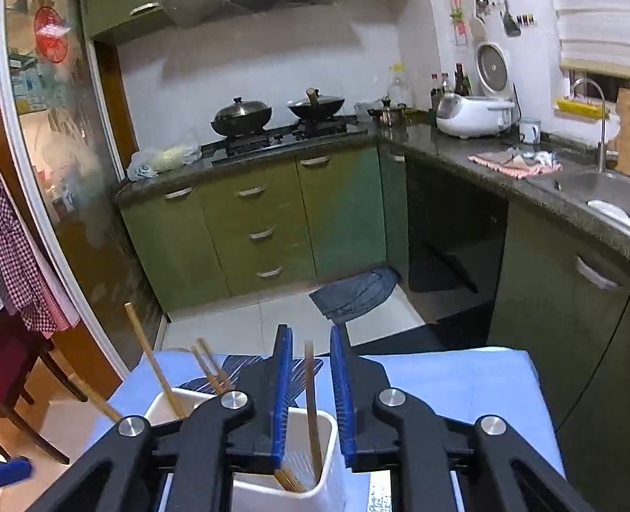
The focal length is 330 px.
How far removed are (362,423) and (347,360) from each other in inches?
1.12

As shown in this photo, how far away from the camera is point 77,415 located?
1.19 meters

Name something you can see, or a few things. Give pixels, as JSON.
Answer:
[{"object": "chopstick", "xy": [312, 407]}]

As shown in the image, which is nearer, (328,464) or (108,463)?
(108,463)

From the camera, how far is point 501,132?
114.1 cm

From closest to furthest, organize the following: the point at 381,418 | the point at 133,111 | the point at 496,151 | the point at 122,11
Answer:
the point at 381,418, the point at 496,151, the point at 122,11, the point at 133,111

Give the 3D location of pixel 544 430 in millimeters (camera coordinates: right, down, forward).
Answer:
(271, 203, 278)

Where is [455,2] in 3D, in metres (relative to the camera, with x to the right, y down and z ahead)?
(0.730, -1.292, 1.210)

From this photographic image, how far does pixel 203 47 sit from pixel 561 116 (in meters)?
1.84

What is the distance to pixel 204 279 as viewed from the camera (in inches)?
64.91

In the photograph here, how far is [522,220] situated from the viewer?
26.81 inches

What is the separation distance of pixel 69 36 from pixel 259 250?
4.850 ft

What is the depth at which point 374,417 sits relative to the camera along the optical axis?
71mm

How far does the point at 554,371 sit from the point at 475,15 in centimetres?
152.0

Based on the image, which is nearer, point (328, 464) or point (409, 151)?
point (328, 464)

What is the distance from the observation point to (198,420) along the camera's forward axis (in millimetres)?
66

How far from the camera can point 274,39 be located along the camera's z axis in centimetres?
163.4

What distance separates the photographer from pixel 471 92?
1389 millimetres
